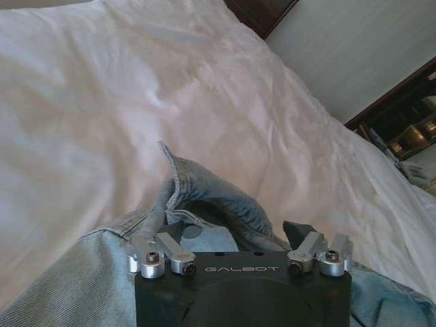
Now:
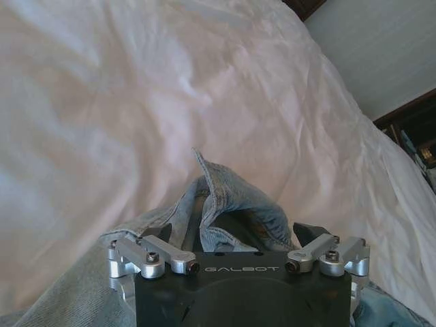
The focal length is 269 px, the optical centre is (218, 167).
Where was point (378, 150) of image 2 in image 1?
[350, 147]
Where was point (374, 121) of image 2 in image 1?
[344, 124]
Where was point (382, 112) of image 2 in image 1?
[350, 115]
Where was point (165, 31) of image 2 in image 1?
[127, 51]
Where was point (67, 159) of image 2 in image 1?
[39, 170]
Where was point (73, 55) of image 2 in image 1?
[37, 76]
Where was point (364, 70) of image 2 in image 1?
[328, 78]
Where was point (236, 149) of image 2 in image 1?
[209, 153]
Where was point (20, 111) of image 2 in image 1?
out of view
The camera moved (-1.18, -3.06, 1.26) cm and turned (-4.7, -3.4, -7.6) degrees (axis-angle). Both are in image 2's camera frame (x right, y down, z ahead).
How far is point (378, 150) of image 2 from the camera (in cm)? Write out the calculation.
In image 1: (350, 147)
Lens distortion: small
Without the rotation = (350, 147) rotated by (4.7, 3.4, 7.6) degrees = (374, 143)
Shift in y = 143 − 150 = -7 px, too small to triangulate
Depth ≈ 124.9 cm
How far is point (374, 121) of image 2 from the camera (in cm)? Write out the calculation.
In image 1: (344, 124)
Lens distortion: small
Without the rotation = (344, 124) rotated by (4.7, 3.4, 7.6) degrees = (372, 118)
Shift in y = 118 − 121 = -3 px, too small to triangulate
Depth ≈ 338.4 cm
